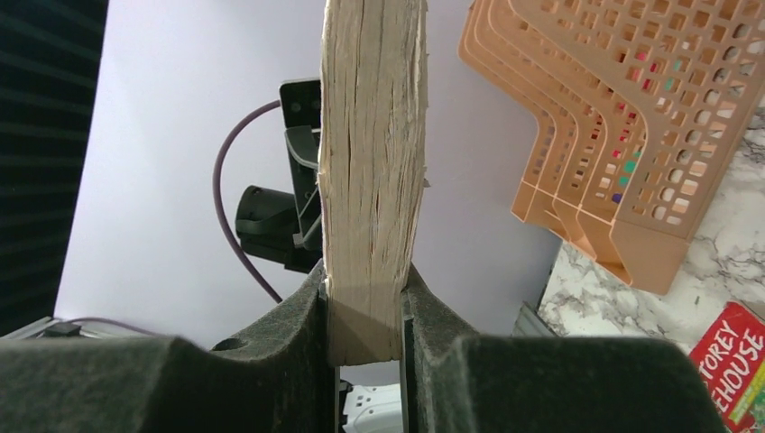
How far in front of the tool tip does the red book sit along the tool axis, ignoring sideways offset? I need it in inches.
1.6 inches
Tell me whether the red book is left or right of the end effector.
Right
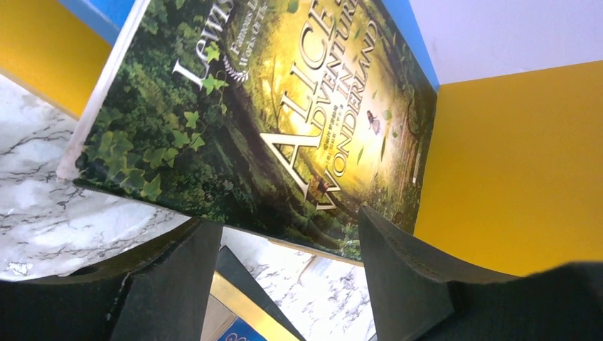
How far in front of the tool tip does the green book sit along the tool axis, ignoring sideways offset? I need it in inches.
0.4 inches
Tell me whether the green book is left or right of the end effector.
Left
